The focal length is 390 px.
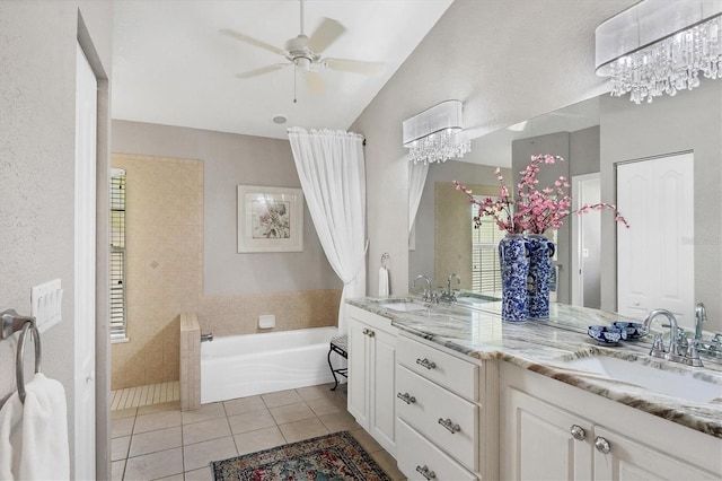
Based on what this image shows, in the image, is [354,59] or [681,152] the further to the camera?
[354,59]

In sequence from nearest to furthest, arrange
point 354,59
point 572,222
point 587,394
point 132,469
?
point 587,394
point 572,222
point 132,469
point 354,59

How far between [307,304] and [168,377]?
1568 millimetres

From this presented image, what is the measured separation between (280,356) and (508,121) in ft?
9.10

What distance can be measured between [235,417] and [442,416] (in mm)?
2018

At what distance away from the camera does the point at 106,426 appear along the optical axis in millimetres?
1913

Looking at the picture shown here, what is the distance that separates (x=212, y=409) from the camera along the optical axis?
327 cm

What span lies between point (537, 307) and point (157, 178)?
11.7ft

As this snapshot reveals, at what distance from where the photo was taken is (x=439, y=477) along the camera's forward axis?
5.95 ft

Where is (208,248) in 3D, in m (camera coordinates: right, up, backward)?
(-1.59, -0.09, -4.05)

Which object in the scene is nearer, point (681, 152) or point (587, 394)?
point (587, 394)

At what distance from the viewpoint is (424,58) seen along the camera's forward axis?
10.1ft

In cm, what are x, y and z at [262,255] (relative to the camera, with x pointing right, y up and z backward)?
(-109, -17, -430)

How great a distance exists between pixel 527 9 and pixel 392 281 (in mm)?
2230

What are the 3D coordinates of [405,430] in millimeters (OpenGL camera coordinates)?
(240, -1024, -2100)

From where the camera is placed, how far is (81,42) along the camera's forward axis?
5.19 ft

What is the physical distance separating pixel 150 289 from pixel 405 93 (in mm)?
3039

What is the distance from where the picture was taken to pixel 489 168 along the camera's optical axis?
2512mm

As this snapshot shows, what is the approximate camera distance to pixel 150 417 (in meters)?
3.14

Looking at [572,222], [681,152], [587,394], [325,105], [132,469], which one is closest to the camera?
[587,394]

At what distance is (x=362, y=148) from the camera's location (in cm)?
391

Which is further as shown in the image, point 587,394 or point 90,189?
point 90,189

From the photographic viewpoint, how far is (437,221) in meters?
2.96
